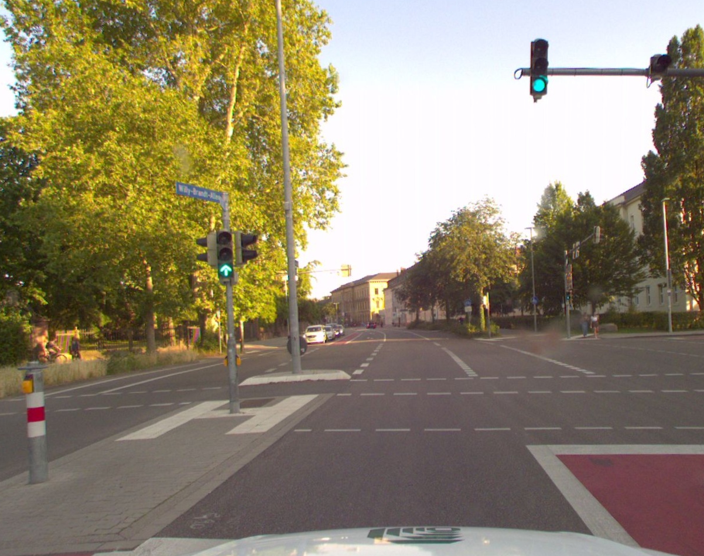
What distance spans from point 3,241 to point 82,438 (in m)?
42.3

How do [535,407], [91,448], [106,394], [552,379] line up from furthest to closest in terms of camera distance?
[106,394] > [552,379] > [535,407] > [91,448]

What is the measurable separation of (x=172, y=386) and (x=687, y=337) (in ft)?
83.4

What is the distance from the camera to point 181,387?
55.6 ft

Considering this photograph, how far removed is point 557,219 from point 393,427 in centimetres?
4199

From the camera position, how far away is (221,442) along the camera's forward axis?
25.0 ft

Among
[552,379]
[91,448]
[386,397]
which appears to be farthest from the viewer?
[552,379]

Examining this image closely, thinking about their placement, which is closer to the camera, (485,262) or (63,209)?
(63,209)

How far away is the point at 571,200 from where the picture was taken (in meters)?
52.6

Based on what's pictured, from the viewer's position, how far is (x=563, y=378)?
1369 centimetres

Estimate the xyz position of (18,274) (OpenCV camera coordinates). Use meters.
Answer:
(-24.35, -0.14, 44.90)

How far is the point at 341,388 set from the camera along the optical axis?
13.2 metres

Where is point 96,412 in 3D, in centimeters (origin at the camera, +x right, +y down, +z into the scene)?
(-512, 275, 1203)

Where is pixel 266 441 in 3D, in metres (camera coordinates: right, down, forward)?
(-1.08, 2.13, 7.49)

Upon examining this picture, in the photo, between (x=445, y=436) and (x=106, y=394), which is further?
(x=106, y=394)

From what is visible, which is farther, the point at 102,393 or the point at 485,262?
the point at 485,262

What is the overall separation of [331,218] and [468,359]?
77.8 feet

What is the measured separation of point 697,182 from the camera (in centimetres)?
3662

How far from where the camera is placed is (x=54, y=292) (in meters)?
47.4

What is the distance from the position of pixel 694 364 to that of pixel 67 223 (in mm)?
24603

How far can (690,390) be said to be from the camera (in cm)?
1094

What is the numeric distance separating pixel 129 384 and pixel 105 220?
952cm

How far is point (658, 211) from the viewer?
130 feet
